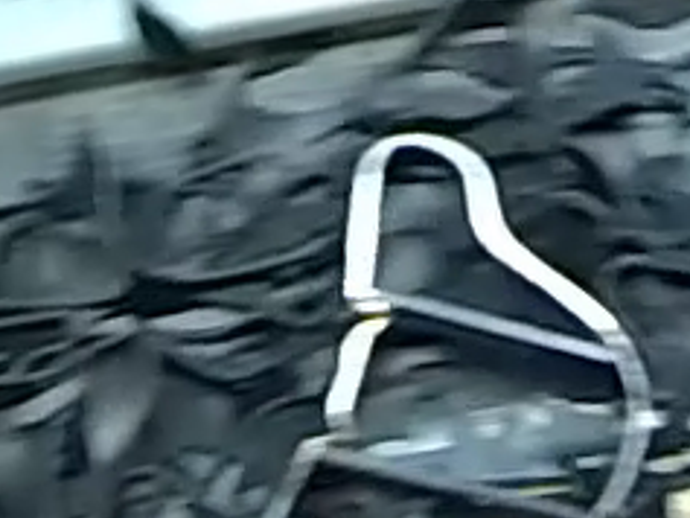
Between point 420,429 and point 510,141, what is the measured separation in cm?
9.1

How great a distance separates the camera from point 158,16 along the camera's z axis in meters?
0.482

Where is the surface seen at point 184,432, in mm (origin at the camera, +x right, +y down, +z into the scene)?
(-48, 52, 503)

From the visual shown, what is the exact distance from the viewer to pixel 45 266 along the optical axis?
1.716 ft

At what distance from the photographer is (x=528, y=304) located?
19.12 inches

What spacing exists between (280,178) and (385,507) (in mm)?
104

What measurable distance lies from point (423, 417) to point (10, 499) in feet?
0.402

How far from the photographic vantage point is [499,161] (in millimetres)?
493

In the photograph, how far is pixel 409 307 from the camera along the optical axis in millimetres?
471

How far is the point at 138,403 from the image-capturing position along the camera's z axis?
0.473m

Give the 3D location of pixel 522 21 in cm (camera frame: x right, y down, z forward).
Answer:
(5.5, -7.4, 51.3)

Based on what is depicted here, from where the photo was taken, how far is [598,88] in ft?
1.619

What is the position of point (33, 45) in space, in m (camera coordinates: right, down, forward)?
(-0.089, -0.061, 0.485)

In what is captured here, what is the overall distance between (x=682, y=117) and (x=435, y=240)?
8.6 centimetres

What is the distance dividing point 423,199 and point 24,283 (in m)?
0.126

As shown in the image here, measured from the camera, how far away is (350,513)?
494 millimetres

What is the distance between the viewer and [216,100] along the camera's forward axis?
1.691 feet

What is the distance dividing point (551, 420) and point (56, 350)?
15.0 cm
